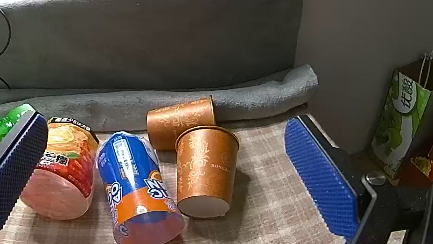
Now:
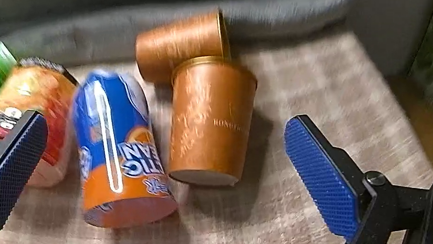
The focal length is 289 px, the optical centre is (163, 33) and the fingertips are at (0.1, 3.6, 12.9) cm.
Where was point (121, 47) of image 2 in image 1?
[130, 122]
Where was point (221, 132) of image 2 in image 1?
[217, 172]
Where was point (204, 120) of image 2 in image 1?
[205, 164]
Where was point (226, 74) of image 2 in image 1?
[218, 136]
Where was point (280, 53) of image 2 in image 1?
[254, 130]
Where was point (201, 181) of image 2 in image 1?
[199, 214]
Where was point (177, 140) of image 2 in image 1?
[184, 179]
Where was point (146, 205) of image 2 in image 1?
[157, 230]
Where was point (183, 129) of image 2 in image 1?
[189, 171]
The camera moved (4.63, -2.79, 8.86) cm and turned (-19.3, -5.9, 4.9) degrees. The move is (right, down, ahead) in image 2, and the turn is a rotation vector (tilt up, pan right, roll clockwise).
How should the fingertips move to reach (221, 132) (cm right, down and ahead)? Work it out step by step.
Match in image 1: (217, 172)
Lens distortion: too large to triangulate
Depth ≈ 18.2 cm
Right of the camera ≈ 3.9 cm
Down from the camera ≈ 6.6 cm
From the fingertips = (right, down, depth) - fingertips = (3.9, 6.6, 18.2) - (0.1, 3.6, 12.9) = (3.8, 3.0, 5.3) cm
If I closed now, would that point be between the fingertips? no
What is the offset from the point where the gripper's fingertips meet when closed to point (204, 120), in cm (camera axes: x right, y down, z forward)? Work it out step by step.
Match in image 1: (205, 164)
Lens distortion: too large to triangulate
Depth ≈ 18.8 cm
Right of the camera ≈ 2.8 cm
Down from the camera ≈ 5.9 cm
From the fingertips = (right, down, depth) - fingertips = (2.8, 5.9, 18.8) - (0.1, 3.6, 12.9) = (2.7, 2.3, 5.9) cm
If I closed now, would that point be between the fingertips? no
